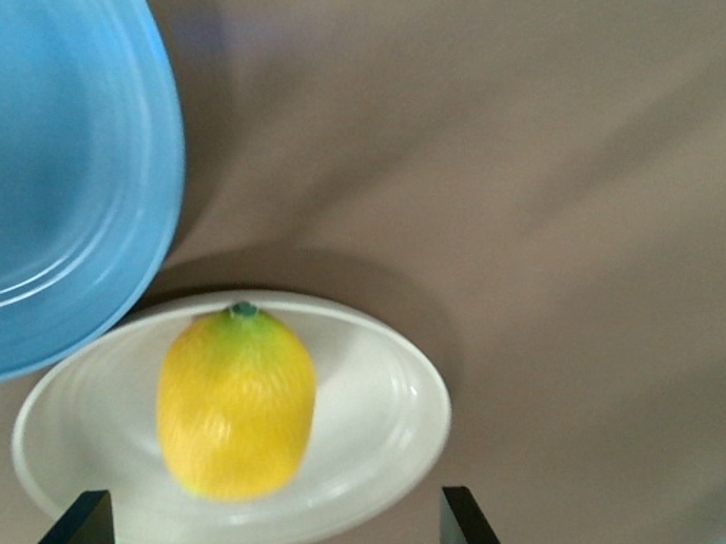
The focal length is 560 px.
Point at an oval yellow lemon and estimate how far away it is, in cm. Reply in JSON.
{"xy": [238, 401], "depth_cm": 20.5}
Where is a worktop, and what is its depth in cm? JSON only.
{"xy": [543, 163], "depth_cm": 21.5}
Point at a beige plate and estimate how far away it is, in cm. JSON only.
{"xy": [383, 420], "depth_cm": 28.9}
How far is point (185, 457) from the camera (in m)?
0.22
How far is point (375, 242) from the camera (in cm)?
23.0
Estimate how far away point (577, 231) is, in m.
0.24
